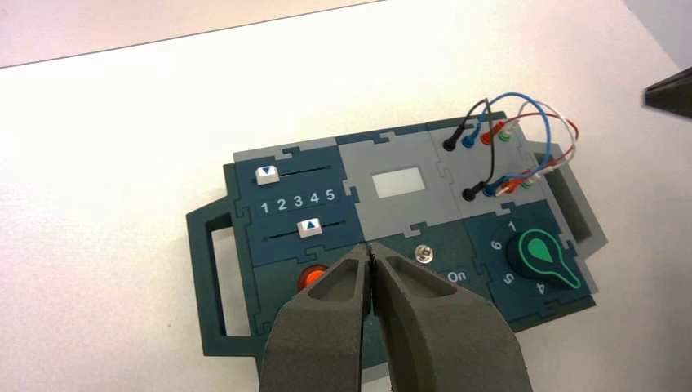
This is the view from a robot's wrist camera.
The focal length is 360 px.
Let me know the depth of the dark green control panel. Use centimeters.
31.6 cm.
